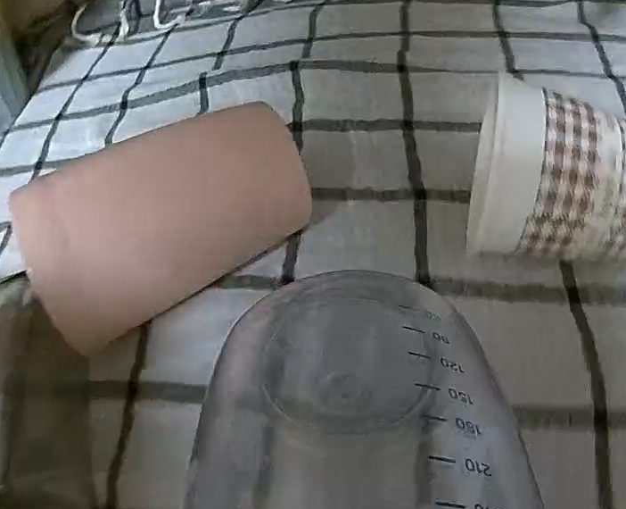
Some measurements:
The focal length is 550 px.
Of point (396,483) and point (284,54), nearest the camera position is point (396,483).
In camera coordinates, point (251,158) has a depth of 20.2 cm.
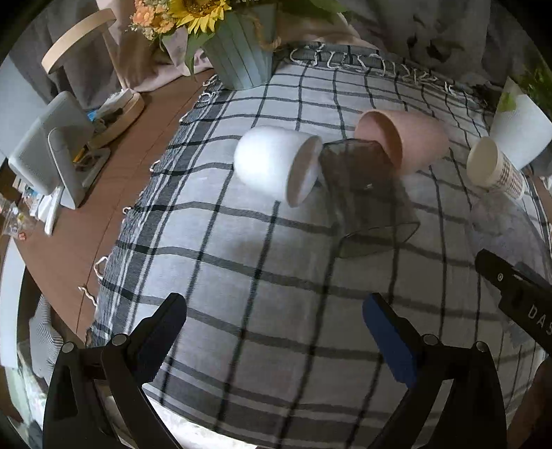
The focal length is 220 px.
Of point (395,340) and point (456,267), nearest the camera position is point (395,340).
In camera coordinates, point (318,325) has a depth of 15.8 cm.
